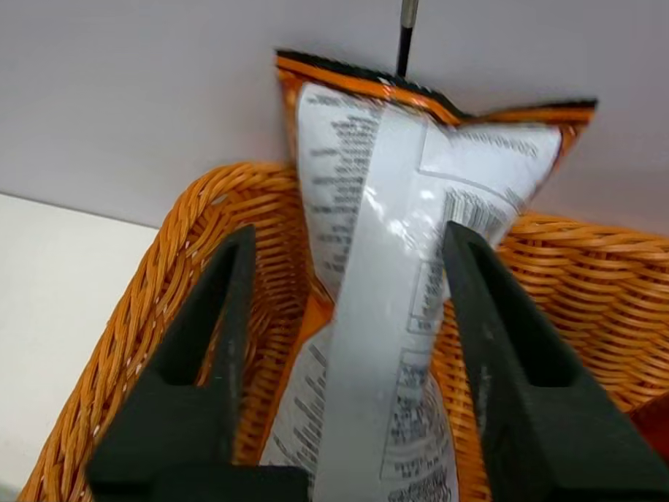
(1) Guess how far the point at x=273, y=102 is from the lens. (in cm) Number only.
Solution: 19.0
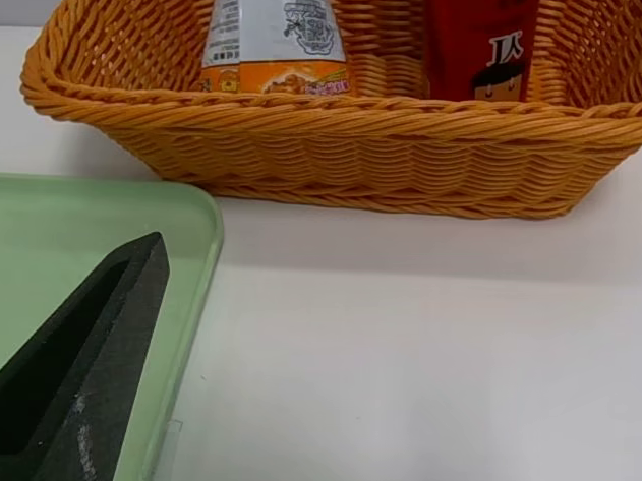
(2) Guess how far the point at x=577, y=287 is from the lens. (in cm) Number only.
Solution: 31.0
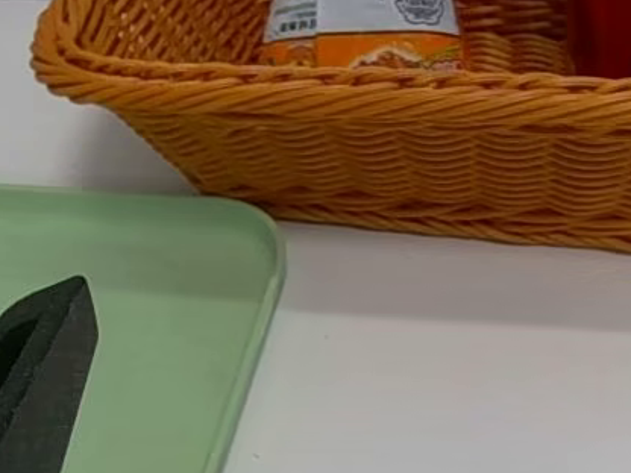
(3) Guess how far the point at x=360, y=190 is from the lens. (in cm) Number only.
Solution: 36.1
